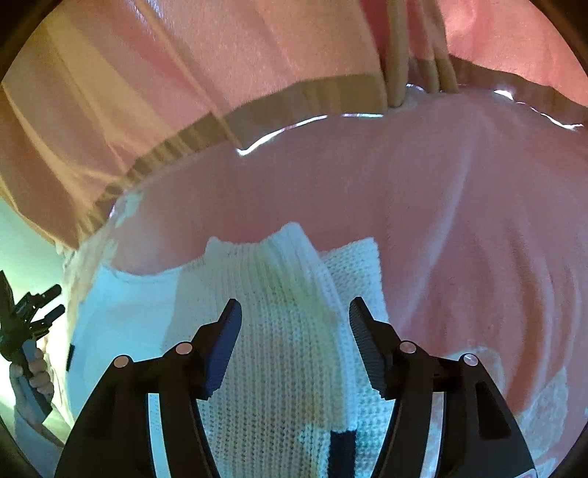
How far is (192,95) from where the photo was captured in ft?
1.002

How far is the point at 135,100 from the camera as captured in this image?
26.8 centimetres

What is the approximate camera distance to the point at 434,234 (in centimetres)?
18.1

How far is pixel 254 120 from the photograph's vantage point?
322 millimetres

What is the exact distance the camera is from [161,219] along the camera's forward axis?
358mm

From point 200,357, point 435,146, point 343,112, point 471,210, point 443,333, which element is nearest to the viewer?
point 200,357

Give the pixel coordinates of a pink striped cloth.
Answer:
[184, 74]

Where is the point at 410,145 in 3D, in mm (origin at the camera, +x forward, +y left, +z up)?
(246, -153, 133)

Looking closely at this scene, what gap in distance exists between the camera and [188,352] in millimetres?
74

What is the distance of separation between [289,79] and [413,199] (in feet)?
0.804

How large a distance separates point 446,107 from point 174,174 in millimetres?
545

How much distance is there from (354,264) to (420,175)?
138 millimetres

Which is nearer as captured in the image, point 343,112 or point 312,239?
point 312,239

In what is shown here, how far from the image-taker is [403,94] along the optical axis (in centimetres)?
27.1

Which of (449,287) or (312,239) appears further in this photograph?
(312,239)

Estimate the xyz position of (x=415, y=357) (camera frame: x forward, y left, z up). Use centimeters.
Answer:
(6.9, -4.6, -4.1)

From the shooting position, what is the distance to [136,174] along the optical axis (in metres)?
0.427

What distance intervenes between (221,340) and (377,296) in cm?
12.4
